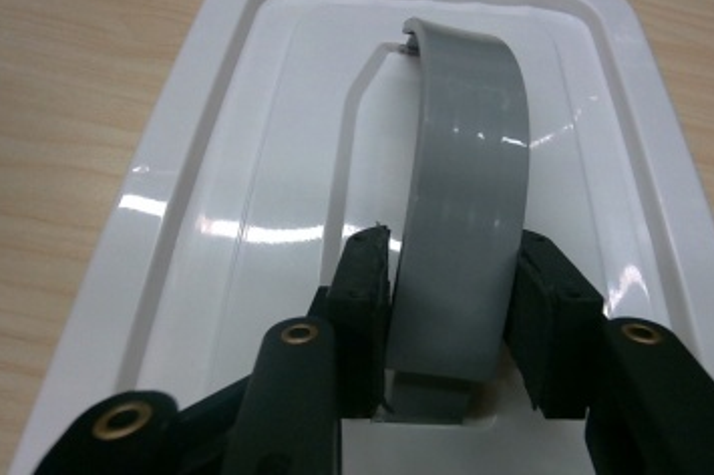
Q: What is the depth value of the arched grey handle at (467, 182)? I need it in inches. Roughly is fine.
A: Looks like 3 inches.
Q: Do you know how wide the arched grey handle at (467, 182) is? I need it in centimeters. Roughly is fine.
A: My estimate is 2 centimeters.
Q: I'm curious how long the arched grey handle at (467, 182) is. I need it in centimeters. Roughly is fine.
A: 7 centimeters.
